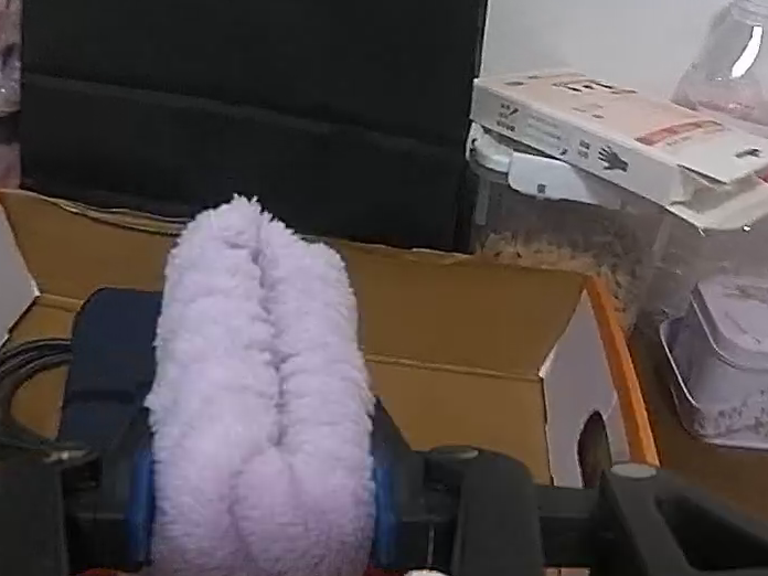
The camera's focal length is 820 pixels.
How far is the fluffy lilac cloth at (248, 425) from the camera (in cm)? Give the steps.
True size ≈ 3.1 cm
Edge pixels: (149, 411), (368, 442)
Apparent size = √((368 − 149)² + (442 − 411)²) = 221 px
Distance = focal length × true size ÷ apparent size = 820 × 3.1 ÷ 221 = 11.5 cm
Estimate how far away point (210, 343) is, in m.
0.123
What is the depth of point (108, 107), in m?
0.445
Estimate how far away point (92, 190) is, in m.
0.468
